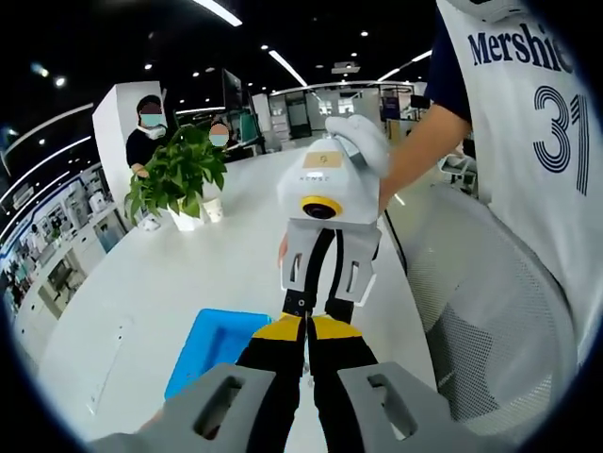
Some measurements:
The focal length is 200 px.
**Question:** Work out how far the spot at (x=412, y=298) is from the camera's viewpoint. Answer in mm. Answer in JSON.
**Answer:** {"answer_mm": 276}

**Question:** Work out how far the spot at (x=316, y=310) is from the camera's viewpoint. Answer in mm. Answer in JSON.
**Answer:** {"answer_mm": 298}

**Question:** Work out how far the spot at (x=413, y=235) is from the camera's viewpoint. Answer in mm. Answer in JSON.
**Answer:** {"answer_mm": 356}

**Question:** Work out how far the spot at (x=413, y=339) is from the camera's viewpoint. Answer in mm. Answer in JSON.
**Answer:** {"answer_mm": 217}

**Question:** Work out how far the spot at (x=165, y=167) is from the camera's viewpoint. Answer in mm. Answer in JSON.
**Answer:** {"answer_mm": 470}

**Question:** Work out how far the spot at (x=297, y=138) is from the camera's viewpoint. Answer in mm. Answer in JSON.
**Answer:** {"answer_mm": 5618}

